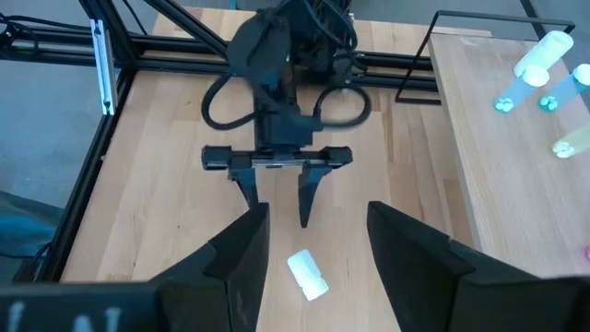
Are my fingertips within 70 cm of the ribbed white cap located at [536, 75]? Yep
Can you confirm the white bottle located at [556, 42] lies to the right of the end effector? Yep
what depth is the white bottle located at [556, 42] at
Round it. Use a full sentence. Measured from the camera, the white bottle located at [556, 42] is 37 cm away.
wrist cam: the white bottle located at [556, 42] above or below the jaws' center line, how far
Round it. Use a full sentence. Seen from the wrist camera, the white bottle located at [556, 42] sits off the gripper axis vertically, at 7 cm up.
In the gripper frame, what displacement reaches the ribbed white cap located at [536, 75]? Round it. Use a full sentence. It's 27 cm right, 3 cm up and 25 cm forward in the gripper's frame.
